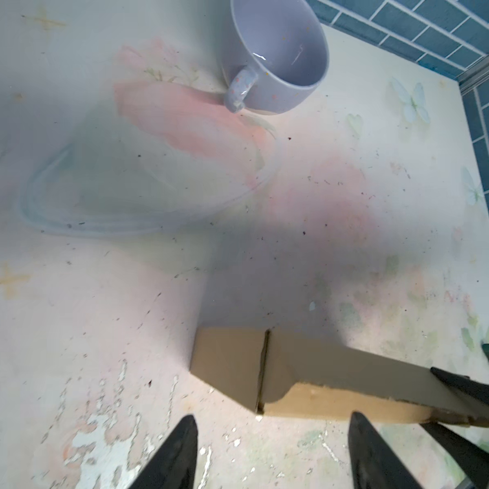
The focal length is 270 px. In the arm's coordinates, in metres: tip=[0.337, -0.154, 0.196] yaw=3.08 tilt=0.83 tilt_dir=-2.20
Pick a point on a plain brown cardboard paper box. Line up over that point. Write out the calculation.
Plain brown cardboard paper box: at (285, 374)
Where the gripper would land: (163, 365)
Gap right in the picture ~ 0.025 m
Gap up in the picture ~ 0.011 m, ignoring height (the point only appears below the landing spot because of the viewpoint)
Picture right, in the arm's axes = (cos(yaw), sin(yaw)) = (cos(3.08), sin(3.08)) = (-0.998, 0.062)
Picture up, in the arm's axes = (-sin(yaw), cos(yaw)) = (-0.062, -0.998)
Move = gap right * picture right + gap up * picture up = 0.025 * (-0.998, 0.062) + 0.011 * (-0.062, -0.998) = (-0.026, -0.009) m
New position = tip + move = (0.337, -0.154) + (-0.026, -0.009) = (0.311, -0.163) m
Length of the move = sqrt((-0.026)**2 + (-0.009)**2) = 0.028 m
Lined up before moving (within 0.02 m)? 0.028 >= 0.02, so no
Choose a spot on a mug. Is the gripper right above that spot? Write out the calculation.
Mug: at (274, 48)
Where the gripper would land: (163, 365)
Gap right in the picture ~ 0.097 m
Gap up in the picture ~ 0.349 m
Picture right, in the arm's axes = (cos(yaw), sin(yaw)) = (cos(3.08), sin(3.08)) = (-0.998, 0.062)
Picture up, in the arm's axes = (-sin(yaw), cos(yaw)) = (-0.062, -0.998)
Move = gap right * picture right + gap up * picture up = 0.097 * (-0.998, 0.062) + 0.349 * (-0.062, -0.998) = (-0.118, -0.342) m
New position = tip + move = (0.337, -0.154) + (-0.118, -0.342) = (0.219, -0.496) m
Length of the move = sqrt((-0.118)**2 + (-0.342)**2) = 0.362 m
Lined up (within 0.02 m)? 0.362 >= 0.02, so no
